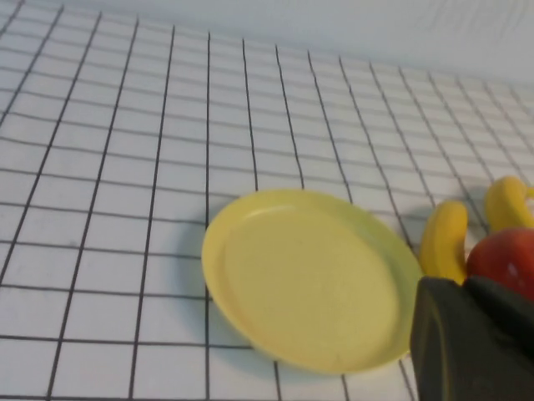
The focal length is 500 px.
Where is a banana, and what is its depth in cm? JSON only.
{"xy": [442, 258], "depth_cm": 40.9}
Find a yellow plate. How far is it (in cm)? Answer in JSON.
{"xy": [314, 280], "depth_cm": 40.9}
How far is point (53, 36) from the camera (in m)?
0.620
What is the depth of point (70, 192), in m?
0.433
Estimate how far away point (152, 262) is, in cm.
39.7
